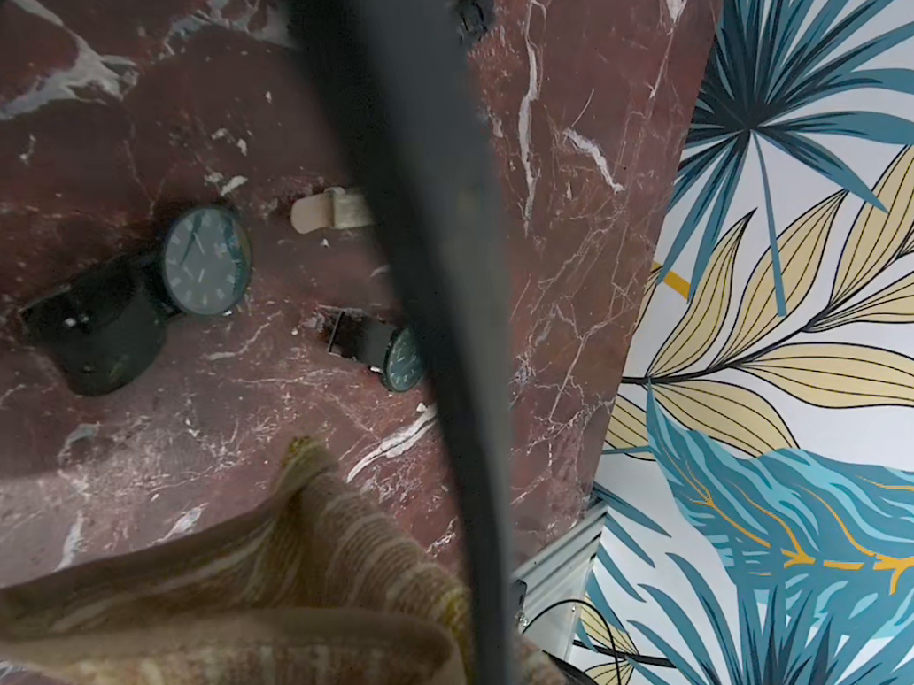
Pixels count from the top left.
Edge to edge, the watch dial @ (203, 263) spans 3 cm.
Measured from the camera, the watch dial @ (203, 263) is 22 cm away.
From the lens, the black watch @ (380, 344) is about 30 cm away.
